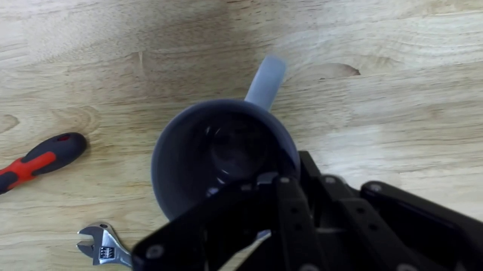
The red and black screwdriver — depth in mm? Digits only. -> 273
